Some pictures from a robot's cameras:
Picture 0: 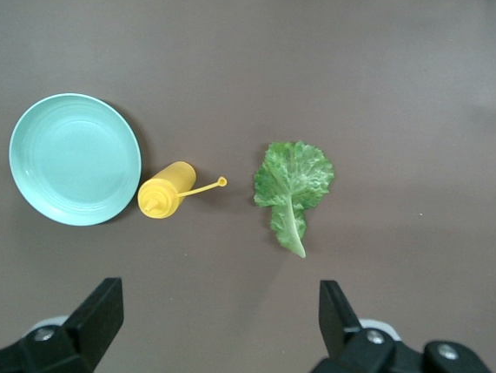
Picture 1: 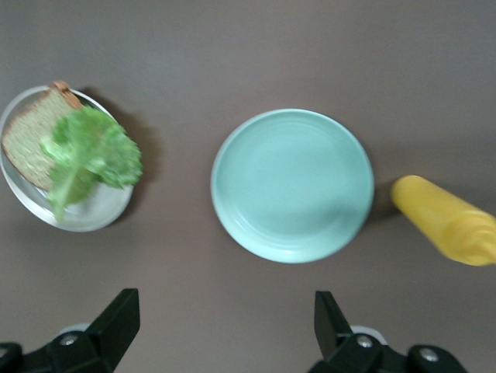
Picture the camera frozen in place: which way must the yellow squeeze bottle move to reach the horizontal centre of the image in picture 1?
left

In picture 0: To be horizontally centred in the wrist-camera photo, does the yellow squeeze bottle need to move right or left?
right

